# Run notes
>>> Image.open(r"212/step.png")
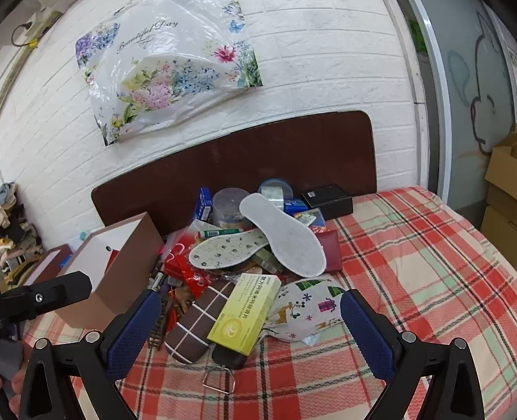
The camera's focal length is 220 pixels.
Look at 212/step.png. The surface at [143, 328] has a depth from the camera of 0.078m.
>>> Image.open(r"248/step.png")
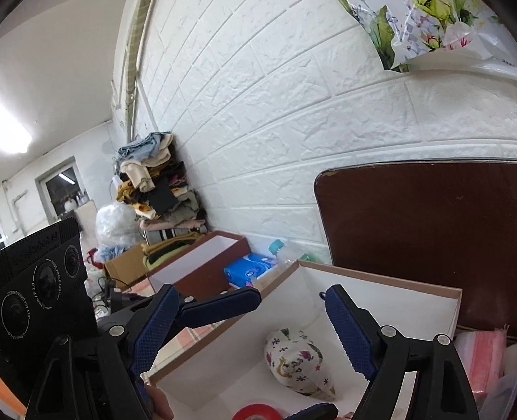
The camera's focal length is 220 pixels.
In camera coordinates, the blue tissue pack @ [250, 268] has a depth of 0.501m.
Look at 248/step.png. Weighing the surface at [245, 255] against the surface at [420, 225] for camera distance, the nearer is the surface at [420, 225].
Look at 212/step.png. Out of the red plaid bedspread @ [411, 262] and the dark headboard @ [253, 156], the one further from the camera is the dark headboard.
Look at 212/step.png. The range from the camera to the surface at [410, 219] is 0.402m.
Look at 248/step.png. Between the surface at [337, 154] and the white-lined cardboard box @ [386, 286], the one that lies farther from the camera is the surface at [337, 154].
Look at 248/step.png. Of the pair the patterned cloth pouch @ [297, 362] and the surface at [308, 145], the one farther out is the surface at [308, 145].
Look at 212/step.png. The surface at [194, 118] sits 0.500m from the camera.
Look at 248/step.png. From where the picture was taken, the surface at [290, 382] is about 0.187m away.
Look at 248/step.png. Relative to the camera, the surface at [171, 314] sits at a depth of 0.094m.
